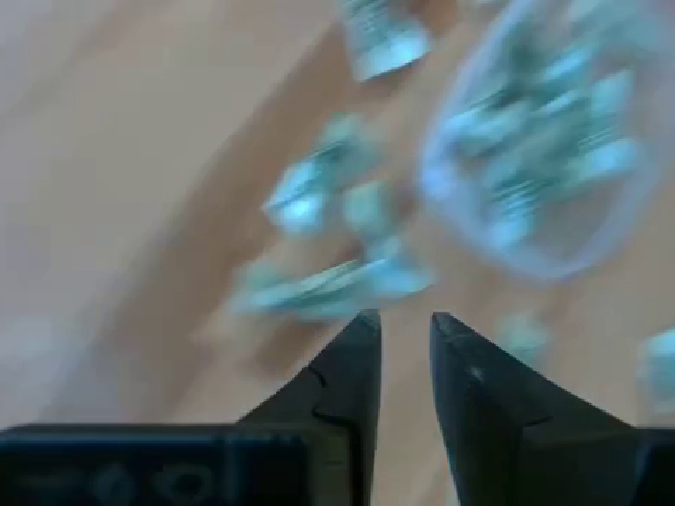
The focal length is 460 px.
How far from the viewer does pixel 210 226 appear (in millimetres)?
203

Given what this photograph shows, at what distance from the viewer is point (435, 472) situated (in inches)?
8.62

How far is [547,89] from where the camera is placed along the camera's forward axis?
24.3 centimetres

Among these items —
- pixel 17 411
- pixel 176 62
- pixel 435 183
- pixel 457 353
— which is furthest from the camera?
pixel 435 183

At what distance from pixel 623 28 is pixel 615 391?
0.21 meters

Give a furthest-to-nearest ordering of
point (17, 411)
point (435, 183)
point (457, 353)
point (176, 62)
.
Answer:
point (435, 183) → point (176, 62) → point (17, 411) → point (457, 353)

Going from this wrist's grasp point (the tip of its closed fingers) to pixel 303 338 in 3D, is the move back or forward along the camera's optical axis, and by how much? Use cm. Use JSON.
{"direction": "forward", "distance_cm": 10.0}

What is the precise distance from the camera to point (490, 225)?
0.762 feet

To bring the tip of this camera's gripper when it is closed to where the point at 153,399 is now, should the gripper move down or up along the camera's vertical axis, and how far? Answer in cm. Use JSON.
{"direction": "down", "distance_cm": 4.1}

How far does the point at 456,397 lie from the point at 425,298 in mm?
143

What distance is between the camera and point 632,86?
0.851 ft

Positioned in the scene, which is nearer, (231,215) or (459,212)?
(231,215)

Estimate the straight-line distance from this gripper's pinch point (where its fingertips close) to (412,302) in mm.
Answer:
114

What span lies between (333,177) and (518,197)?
0.331ft

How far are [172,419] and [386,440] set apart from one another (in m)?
0.10

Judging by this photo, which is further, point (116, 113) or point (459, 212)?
point (459, 212)

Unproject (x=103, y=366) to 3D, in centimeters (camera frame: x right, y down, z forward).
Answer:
(-9.5, 4.6, 19.1)

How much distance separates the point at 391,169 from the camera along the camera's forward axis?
22.2cm

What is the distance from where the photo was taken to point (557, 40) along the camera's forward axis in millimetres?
249

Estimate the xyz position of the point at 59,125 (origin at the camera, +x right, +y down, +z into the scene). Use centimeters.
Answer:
(-11.2, -5.2, 19.2)

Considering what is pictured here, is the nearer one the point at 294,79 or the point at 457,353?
the point at 457,353

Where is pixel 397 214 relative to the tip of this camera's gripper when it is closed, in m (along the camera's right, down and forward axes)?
(0.012, -0.039, 0.113)

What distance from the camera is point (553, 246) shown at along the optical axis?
0.791ft

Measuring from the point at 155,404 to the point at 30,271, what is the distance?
2.83 inches

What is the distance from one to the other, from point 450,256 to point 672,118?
0.18 meters

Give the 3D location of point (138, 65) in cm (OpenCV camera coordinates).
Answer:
(-8.4, -8.0, 20.0)

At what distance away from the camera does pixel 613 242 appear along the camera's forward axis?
250 mm
